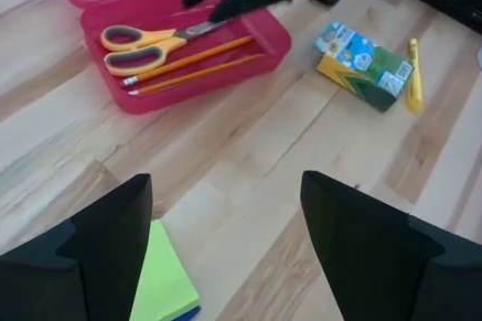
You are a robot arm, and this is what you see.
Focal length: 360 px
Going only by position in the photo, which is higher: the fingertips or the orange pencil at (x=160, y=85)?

The orange pencil at (x=160, y=85) is higher in the photo.

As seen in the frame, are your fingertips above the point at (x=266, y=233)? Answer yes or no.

Yes.

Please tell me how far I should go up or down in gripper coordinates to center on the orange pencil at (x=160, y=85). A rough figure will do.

It's 4 cm down.

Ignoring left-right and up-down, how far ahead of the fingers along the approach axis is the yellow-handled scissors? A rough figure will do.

33 cm in the pointing direction.

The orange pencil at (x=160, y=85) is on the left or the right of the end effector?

Left for the orange pencil at (x=160, y=85).

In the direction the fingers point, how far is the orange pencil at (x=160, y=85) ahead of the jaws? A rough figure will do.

Estimated 29 cm.

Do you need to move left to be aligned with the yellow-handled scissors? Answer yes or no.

yes

